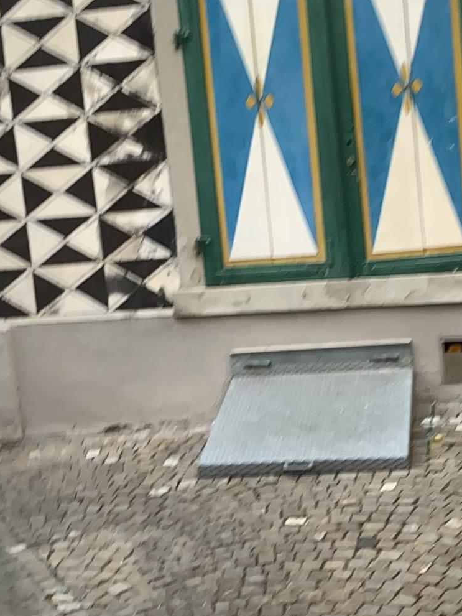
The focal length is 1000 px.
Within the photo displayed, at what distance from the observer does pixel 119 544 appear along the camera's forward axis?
13.2 feet

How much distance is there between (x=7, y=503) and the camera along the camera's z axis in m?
4.62

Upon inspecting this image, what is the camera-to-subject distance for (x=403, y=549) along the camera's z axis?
3.57 m

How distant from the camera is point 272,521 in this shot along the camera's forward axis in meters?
4.00

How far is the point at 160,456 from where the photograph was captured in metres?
5.03
